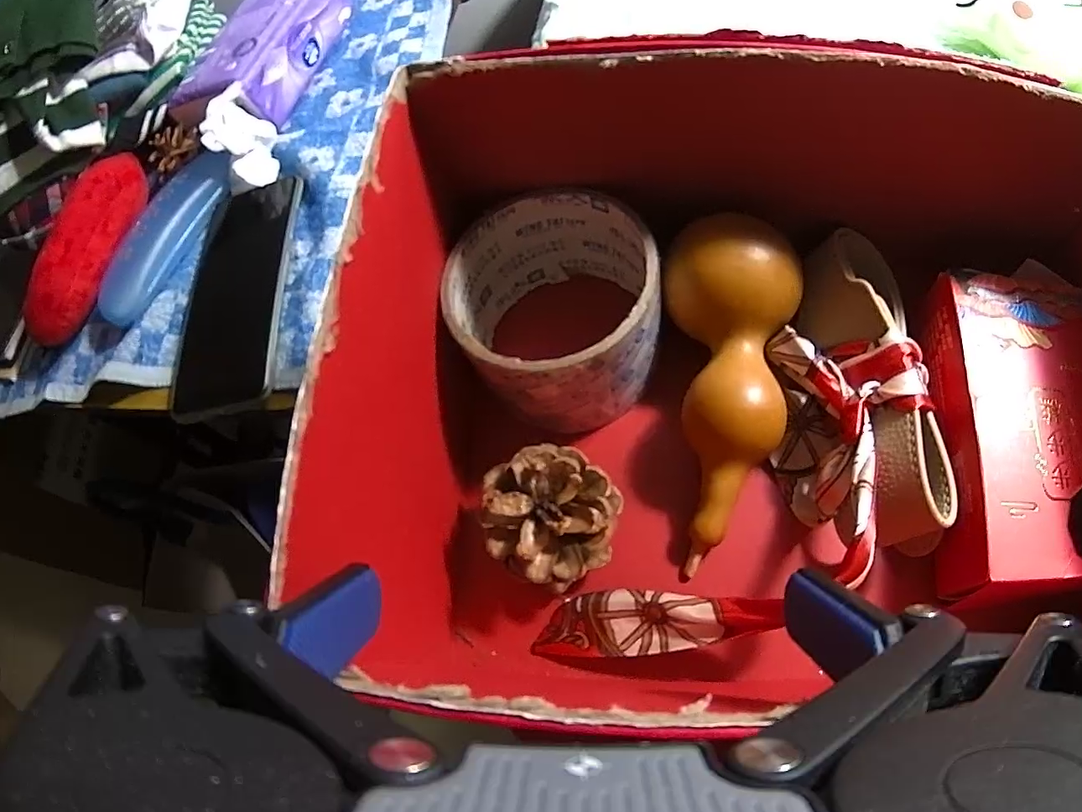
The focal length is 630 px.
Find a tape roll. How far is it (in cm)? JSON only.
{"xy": [538, 240], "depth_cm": 26.2}
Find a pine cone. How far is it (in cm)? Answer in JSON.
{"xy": [548, 508], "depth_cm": 21.0}
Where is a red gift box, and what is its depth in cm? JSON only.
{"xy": [1014, 350], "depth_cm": 21.0}
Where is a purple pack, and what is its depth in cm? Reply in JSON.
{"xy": [283, 31], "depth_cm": 36.5}
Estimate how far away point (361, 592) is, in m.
0.128
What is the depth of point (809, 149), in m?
0.205
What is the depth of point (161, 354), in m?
0.332
